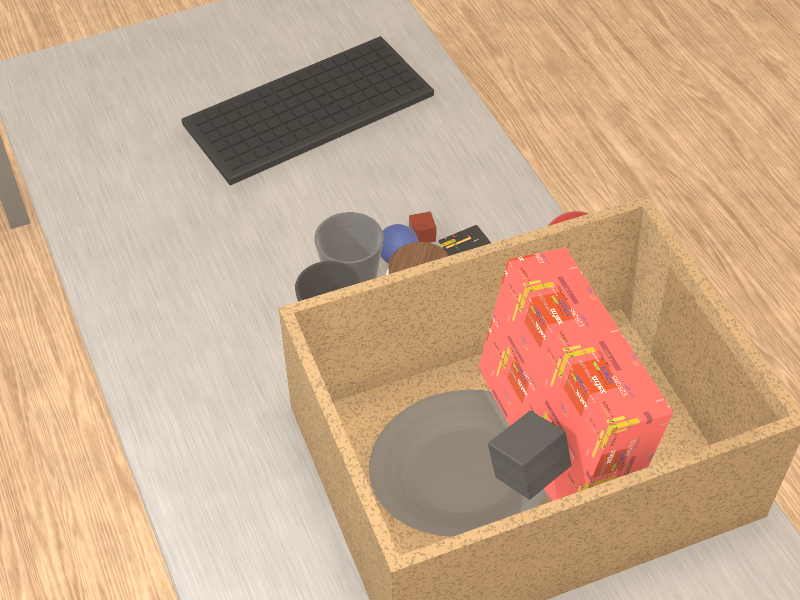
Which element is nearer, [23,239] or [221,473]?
[221,473]

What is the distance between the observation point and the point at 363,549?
1.146 m

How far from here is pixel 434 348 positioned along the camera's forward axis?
1342 mm

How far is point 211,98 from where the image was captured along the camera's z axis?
1.651 meters

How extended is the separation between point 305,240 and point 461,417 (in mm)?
319

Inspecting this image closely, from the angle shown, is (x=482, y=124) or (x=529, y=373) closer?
(x=529, y=373)

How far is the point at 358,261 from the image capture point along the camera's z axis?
1.356 meters

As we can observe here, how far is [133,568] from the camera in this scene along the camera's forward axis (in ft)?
6.872

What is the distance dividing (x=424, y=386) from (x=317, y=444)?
0.171m

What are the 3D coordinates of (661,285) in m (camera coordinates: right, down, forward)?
(0.271, -0.015, 1.305)

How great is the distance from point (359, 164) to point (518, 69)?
1.394m

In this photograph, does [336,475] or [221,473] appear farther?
[221,473]

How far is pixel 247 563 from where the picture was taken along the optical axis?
1228 mm

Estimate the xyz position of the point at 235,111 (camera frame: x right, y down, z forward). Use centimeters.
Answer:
(-21.0, -24.1, 161.1)

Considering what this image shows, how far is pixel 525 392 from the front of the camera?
1207 mm

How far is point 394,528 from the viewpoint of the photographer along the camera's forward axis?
124.8cm

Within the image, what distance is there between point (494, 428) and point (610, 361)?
21.6cm
